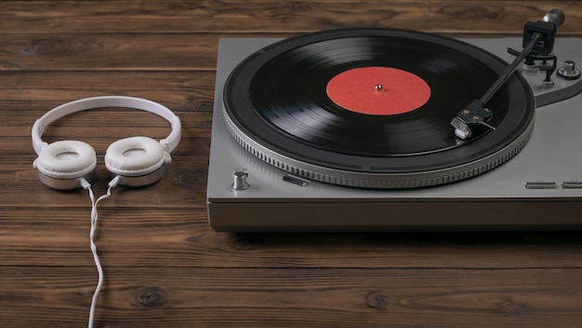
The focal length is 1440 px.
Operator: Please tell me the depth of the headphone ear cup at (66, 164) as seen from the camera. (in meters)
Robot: 1.4
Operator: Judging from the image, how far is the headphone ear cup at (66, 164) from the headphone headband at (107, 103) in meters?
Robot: 0.2
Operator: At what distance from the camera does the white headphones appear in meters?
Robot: 1.4
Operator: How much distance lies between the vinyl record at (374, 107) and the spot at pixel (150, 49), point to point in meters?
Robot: 0.4
